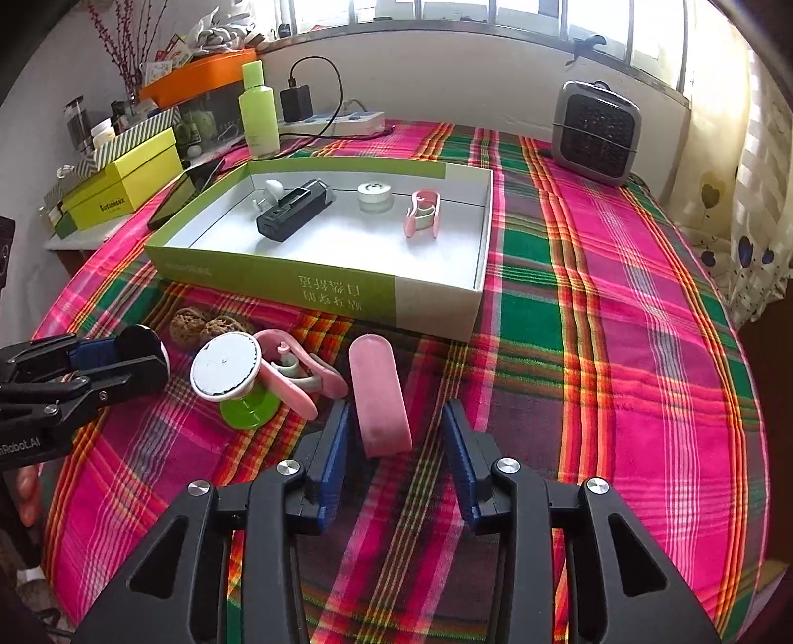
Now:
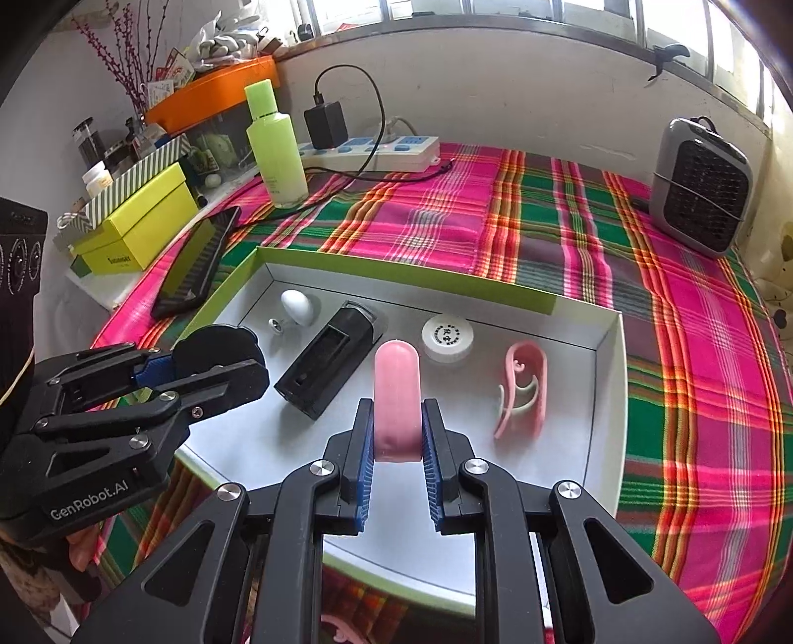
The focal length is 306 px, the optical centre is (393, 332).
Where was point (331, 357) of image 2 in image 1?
[297, 201]
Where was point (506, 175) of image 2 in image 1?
[434, 136]
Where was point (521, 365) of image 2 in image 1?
[422, 198]
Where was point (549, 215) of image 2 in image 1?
[462, 154]
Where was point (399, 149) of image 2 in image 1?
[352, 118]
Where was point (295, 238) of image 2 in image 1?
hidden
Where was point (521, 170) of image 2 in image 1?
[447, 133]
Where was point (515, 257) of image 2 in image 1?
hidden
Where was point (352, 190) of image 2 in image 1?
[314, 146]
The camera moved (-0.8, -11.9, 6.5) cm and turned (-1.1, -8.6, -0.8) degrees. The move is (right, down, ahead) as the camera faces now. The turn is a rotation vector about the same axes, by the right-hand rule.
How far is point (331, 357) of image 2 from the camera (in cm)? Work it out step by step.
In image 1: (297, 201)
Lens distortion: too large to triangulate
Depth by eye ~ 15.5 cm
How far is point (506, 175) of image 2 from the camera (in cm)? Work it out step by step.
In image 1: (434, 136)
Lens distortion: too large to triangulate
Depth by eye ~ 30.4 cm
